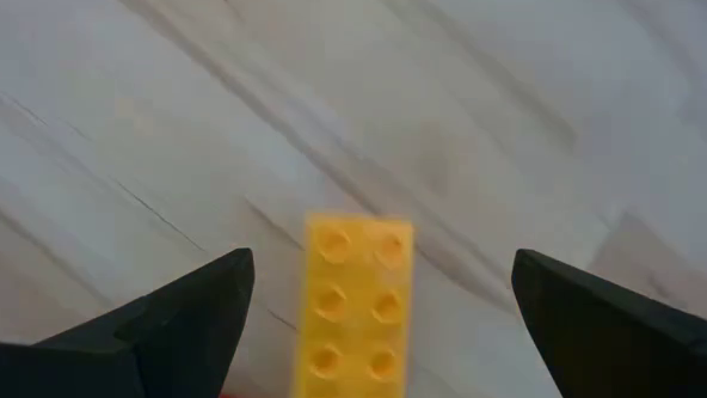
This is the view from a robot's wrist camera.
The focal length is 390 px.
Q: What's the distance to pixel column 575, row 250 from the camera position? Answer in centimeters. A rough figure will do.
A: 14
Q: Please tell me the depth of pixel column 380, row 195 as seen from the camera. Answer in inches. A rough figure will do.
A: 5
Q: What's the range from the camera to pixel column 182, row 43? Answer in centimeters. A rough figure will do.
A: 13
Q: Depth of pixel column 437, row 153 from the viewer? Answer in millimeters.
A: 135
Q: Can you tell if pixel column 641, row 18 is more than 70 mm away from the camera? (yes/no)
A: Yes.
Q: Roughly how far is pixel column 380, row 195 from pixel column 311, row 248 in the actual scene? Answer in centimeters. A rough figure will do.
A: 3
